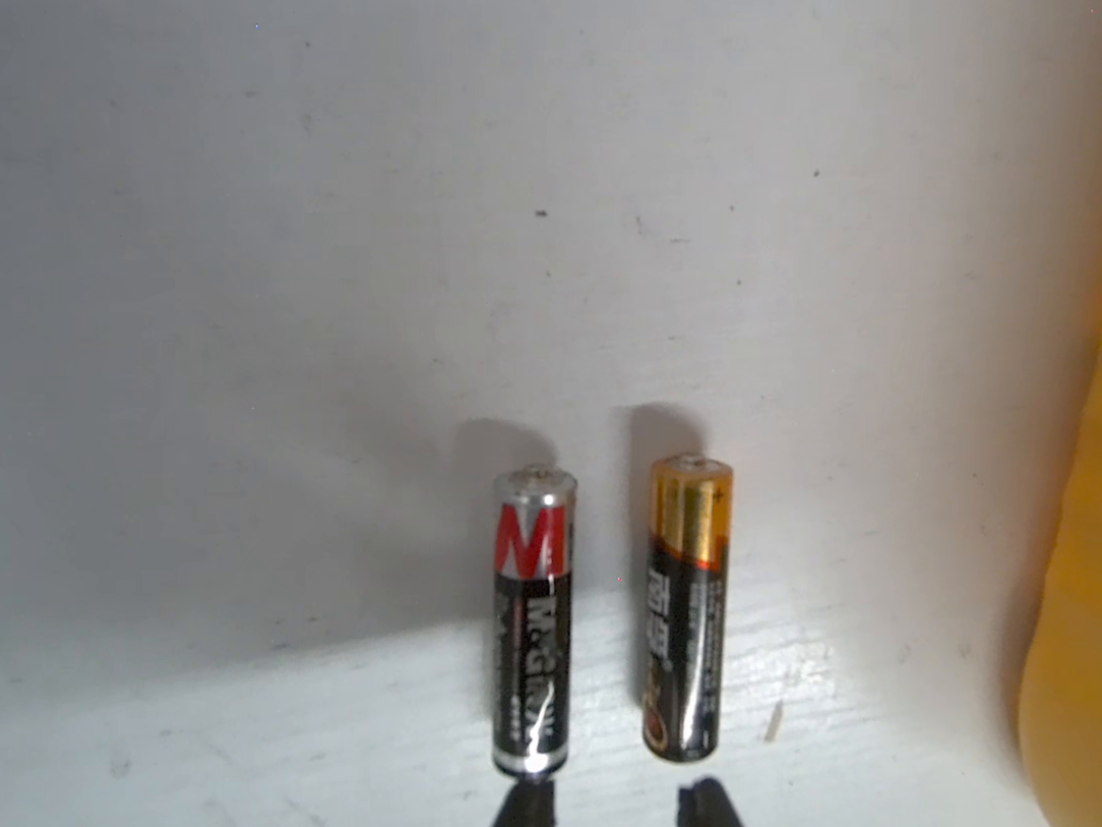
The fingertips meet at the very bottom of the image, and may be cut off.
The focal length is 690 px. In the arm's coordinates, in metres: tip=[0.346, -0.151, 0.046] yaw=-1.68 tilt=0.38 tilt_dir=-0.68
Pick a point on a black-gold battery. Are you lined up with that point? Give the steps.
Black-gold battery: at (687, 480)
Where the gripper would land: (585, 685)
Offset right in the picture ≈ 0.016 m
Offset up in the picture ≈ 0.039 m
Picture right, in the arm's axes = (cos(yaw), sin(yaw)) = (cos(-1.68), sin(-1.68)) = (-0.109, -0.994)
Picture up, in the arm's axes = (-sin(yaw), cos(yaw)) = (0.994, -0.109)
Move = offset right × picture right + offset up × picture up = 0.016 × (-0.109, -0.994) + 0.039 × (0.994, -0.109) = (0.037, -0.020) m
Target = tip + move = (0.346, -0.151) + (0.037, -0.020) = (0.383, -0.171) m
Length of the move = √(0.037² + (-0.020)²) = 0.042 m
Lined up (within 0.02 m)? 0.042 ≥ 0.02, so no
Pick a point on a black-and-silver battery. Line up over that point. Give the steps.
Black-and-silver battery: at (539, 489)
Where the gripper would land: (585, 685)
Offset right in the picture ≈ -0.008 m
Offset up in the picture ≈ 0.038 m
Picture right, in the arm's axes = (cos(yaw), sin(yaw)) = (cos(-1.68), sin(-1.68)) = (-0.109, -0.994)
Picture up, in the arm's axes = (-sin(yaw), cos(yaw)) = (0.994, -0.109)
Move = offset right × picture right + offset up × picture up = -0.008 × (-0.109, -0.994) + 0.038 × (0.994, -0.109) = (0.039, 0.004) m
Target = tip + move = (0.346, -0.151) + (0.039, 0.004) = (0.385, -0.147) m
Length of the move = √(0.039² + 0.004²) = 0.039 m
Lined up before moving (within 0.02 m)? 0.039 ≥ 0.02, so no
